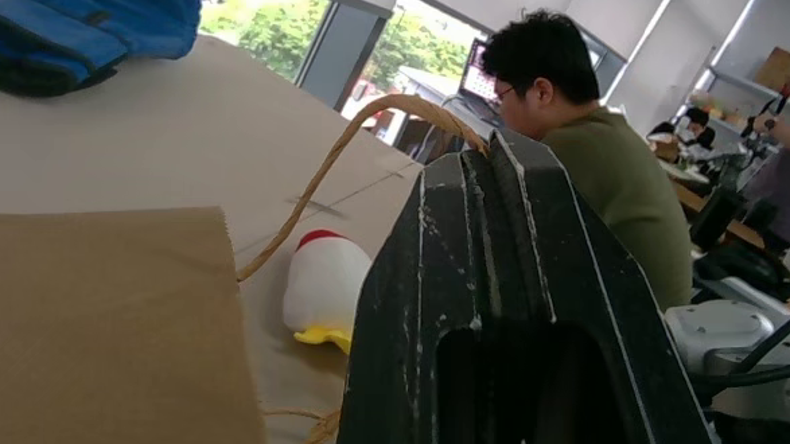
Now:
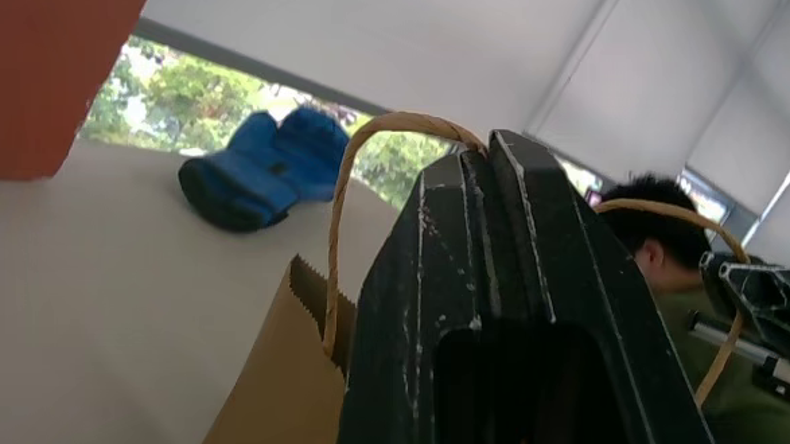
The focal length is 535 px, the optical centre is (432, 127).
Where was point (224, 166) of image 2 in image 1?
[10, 14]
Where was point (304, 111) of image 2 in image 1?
out of view
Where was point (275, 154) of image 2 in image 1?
[89, 1]
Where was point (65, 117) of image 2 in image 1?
out of view
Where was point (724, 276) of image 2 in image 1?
moved
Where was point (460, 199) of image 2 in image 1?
on the gripper
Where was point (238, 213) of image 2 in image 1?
[40, 72]
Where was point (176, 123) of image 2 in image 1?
out of view
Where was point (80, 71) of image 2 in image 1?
out of view
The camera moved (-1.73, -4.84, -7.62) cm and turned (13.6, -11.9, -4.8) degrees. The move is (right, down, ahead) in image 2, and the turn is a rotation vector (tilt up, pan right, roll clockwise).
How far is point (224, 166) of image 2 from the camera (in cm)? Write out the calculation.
In image 1: (10, 14)
Lens distortion: too large to triangulate
Depth ≈ 57.5 cm
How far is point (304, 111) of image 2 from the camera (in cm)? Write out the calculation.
In image 1: out of view, so can't triangulate
Depth ≈ 72.8 cm
